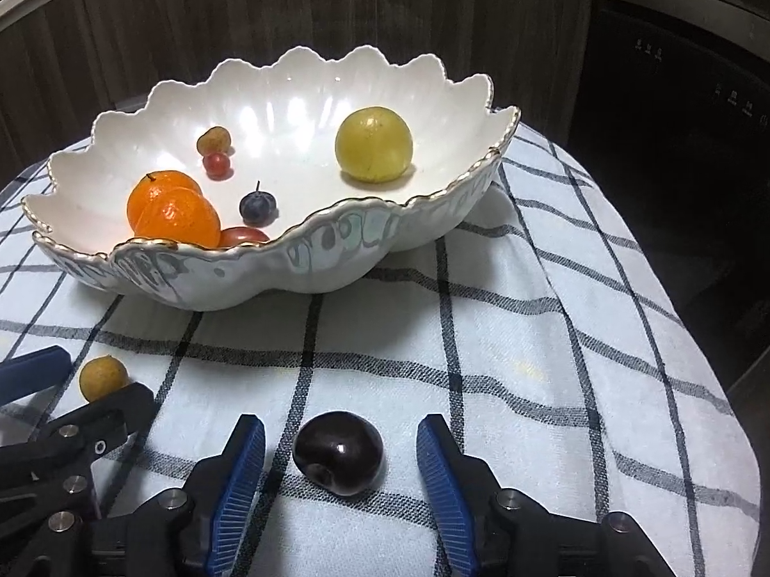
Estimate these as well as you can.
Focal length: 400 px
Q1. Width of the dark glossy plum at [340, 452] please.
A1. Approximately 2.8 centimetres

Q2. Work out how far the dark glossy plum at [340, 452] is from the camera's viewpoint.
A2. Approximately 11.3 centimetres

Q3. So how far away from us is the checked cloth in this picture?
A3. Approximately 15.5 centimetres

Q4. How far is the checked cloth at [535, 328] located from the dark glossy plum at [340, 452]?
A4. Approximately 10.1 centimetres

